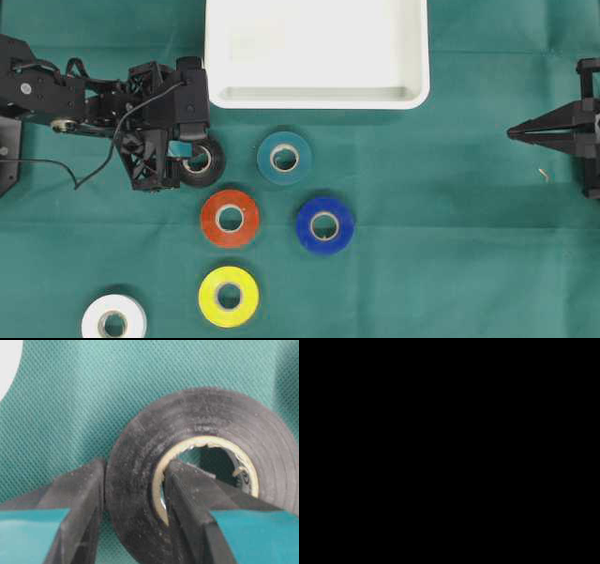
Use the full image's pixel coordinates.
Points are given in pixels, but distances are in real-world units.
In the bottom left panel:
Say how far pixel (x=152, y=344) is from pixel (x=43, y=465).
about 6.2 centimeters
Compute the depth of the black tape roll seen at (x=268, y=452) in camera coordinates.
about 16.6 centimeters
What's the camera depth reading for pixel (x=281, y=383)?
about 17.3 centimeters
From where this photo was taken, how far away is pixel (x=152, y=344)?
about 16.8 centimeters
